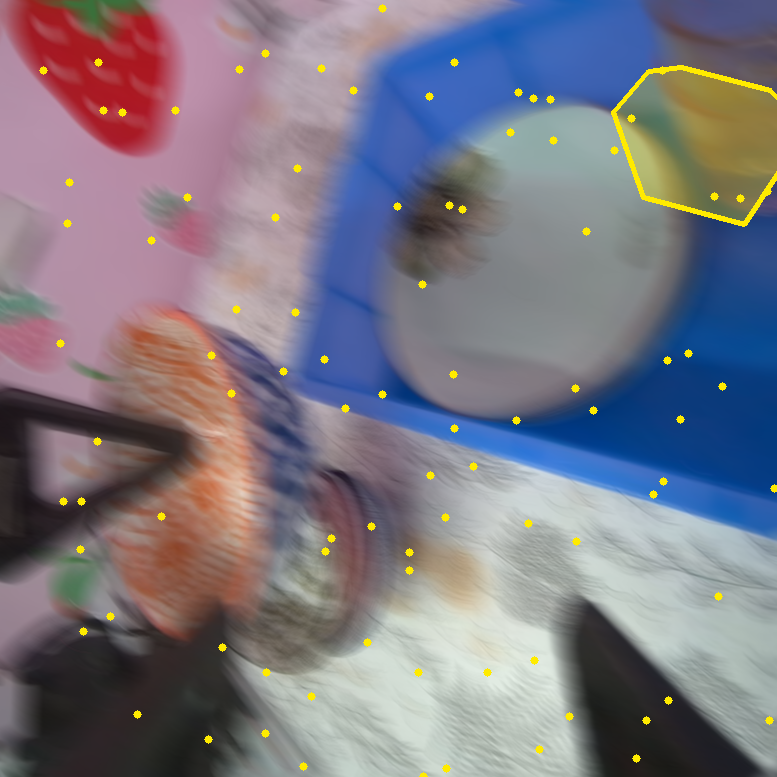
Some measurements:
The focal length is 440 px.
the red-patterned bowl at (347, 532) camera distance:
10.5 inches
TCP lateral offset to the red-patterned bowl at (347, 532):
1.2 inches to the left
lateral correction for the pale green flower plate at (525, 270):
right
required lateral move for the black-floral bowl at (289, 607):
left
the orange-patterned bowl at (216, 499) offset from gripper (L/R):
3.5 inches to the left
